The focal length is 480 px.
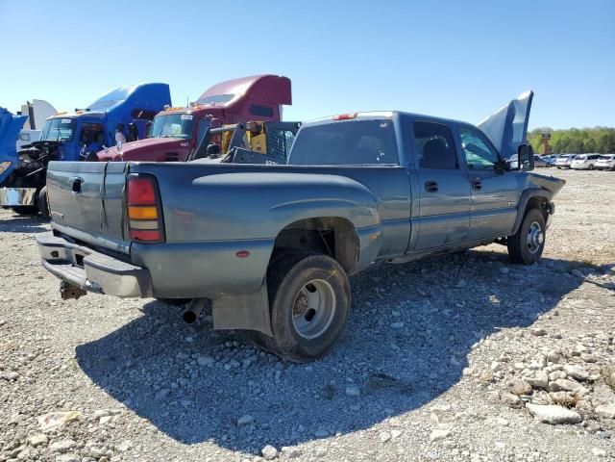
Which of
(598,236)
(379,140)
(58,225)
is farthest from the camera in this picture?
(598,236)

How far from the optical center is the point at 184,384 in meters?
3.21

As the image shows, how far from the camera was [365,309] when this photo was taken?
14.9 feet

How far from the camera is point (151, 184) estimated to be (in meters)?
2.79

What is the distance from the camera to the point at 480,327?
4129 mm

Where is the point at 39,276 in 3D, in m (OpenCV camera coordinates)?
(-3.26, 0.56, 5.89)

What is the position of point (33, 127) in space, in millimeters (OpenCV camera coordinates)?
(-10972, -4131, 19312)

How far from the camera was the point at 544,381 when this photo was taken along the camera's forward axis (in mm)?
3104

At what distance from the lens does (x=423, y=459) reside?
242 cm

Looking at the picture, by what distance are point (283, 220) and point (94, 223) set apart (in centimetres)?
129

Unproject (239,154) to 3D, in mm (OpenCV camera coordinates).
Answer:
(-752, -848, 5359)

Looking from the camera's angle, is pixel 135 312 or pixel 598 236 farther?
pixel 598 236

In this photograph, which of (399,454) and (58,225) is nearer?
(399,454)

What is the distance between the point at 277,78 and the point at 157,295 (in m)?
10.9

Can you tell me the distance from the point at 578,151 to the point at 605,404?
83.5 meters

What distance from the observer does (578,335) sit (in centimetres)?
392

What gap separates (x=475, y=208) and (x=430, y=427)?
3.04 m

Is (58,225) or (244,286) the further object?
(58,225)

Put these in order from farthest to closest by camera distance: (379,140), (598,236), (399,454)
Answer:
(598,236) → (379,140) → (399,454)

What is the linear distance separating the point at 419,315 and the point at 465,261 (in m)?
2.34

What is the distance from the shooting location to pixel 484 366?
3.42m

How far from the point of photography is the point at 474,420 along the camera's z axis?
2.75 metres

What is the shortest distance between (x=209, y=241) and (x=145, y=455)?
3.95 feet
